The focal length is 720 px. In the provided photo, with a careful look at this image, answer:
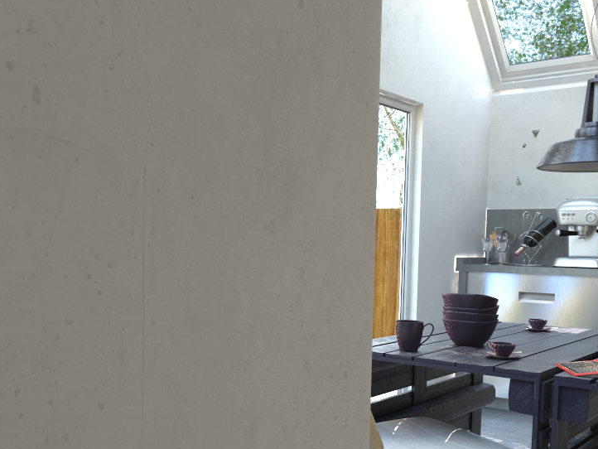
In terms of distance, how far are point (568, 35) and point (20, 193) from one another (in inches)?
225

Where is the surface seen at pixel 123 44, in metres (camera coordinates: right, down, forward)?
(-0.14, -0.14, 0.58)

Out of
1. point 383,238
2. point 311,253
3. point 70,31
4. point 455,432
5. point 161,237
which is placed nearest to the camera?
point 70,31

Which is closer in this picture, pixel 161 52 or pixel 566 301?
pixel 161 52

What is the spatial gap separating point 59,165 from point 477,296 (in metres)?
2.52

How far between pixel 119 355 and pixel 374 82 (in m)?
0.49

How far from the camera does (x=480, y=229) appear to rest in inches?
234

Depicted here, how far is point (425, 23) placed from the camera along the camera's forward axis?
16.7 feet

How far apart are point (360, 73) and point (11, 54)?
0.47 metres

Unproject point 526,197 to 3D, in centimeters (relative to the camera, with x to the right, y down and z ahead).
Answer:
(173, -19, 587)

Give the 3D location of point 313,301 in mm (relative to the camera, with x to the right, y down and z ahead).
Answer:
(15, 84, 795)

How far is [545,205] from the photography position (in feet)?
19.0

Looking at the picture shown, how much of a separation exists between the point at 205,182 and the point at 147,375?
0.59ft

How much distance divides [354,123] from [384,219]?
3999mm

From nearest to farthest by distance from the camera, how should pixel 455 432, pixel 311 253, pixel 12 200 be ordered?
pixel 12 200 < pixel 311 253 < pixel 455 432

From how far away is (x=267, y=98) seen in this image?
0.73 metres

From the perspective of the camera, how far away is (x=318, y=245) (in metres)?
0.80

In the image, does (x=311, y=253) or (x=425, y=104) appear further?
(x=425, y=104)

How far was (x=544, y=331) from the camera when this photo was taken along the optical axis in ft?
11.6

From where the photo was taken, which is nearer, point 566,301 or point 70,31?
point 70,31

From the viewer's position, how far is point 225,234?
0.68m

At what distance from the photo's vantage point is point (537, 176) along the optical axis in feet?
19.1

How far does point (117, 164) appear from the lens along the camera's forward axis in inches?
22.3
